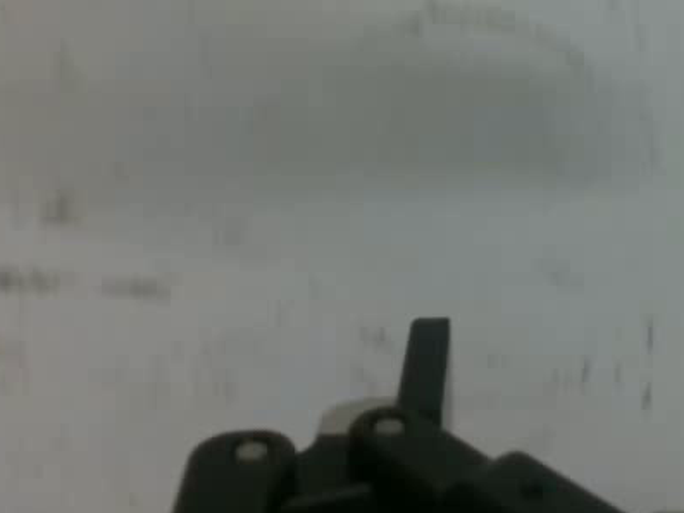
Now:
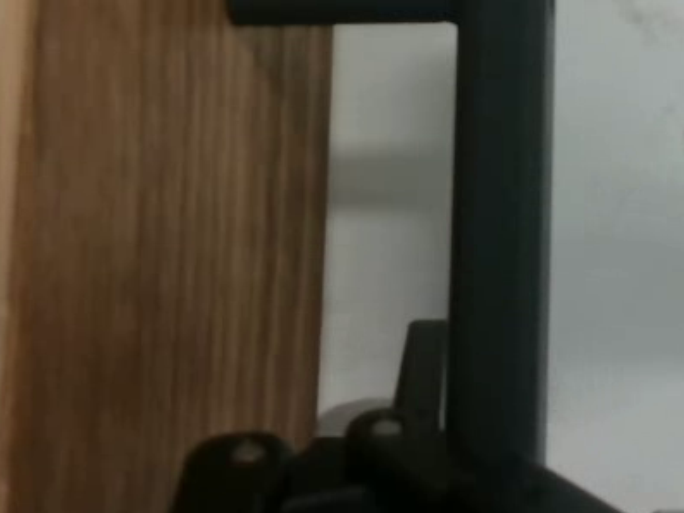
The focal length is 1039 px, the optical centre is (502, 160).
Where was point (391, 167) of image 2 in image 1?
out of view
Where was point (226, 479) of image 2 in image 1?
on the gripper
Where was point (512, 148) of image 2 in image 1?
out of view
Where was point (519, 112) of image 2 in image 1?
out of view
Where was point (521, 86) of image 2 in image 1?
out of view
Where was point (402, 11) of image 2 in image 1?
out of view
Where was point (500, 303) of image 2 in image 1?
out of view
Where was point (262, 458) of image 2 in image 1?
on the gripper
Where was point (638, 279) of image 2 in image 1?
out of view
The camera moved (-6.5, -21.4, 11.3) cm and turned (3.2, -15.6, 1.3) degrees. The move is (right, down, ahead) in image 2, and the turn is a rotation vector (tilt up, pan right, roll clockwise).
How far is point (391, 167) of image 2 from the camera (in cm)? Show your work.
Match in image 1: out of view, so can't triangulate
Depth by eye ≈ 24.3 cm
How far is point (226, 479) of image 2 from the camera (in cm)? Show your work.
Match in image 1: it moves with the camera, so can't triangulate
Depth by eye ≈ 11.5 cm
